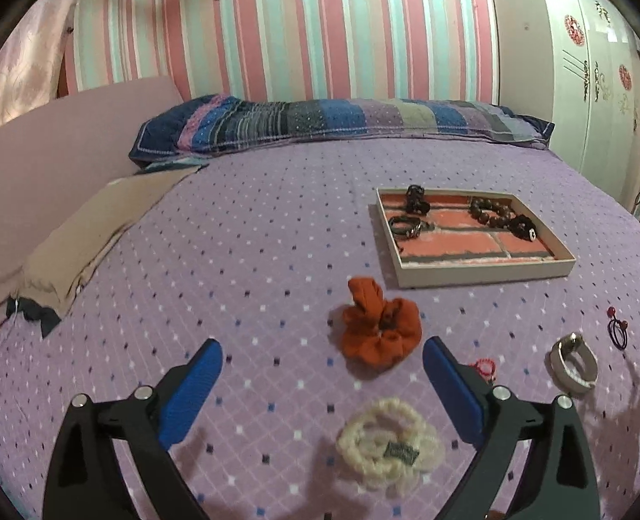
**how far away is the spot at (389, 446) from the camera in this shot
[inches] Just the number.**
6.2

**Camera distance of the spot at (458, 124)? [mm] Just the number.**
955

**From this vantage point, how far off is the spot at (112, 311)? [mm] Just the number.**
317

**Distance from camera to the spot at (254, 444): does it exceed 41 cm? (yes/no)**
No

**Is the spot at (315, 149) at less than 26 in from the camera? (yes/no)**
No

